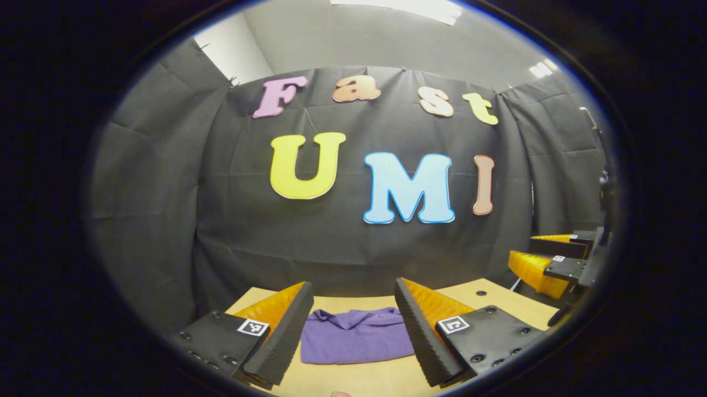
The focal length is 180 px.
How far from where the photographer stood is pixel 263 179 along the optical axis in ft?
2.46

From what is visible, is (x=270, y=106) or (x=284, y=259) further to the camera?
(x=270, y=106)

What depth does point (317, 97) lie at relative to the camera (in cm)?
80.2

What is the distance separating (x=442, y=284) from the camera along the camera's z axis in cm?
68.6

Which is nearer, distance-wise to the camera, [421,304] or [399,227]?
[421,304]

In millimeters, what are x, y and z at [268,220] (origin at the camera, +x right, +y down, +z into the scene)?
(-377, 89, 724)

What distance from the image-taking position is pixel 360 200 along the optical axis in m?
0.70

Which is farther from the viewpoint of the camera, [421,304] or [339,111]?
[339,111]

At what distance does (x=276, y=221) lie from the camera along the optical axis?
0.72m

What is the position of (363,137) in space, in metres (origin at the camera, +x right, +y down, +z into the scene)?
(0.047, -0.331, 0.733)

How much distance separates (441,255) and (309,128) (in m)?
0.91

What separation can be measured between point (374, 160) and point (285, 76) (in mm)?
994

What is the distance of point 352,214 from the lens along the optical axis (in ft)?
2.30

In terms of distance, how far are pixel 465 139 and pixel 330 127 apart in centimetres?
66.8

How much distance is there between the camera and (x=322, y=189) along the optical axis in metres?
0.73

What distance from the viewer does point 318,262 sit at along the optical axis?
0.69 meters

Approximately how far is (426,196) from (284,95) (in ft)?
3.37

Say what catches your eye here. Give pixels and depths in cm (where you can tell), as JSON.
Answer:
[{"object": "purple garment", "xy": [355, 343]}, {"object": "black cloth wall", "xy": [332, 242], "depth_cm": 69.7}]
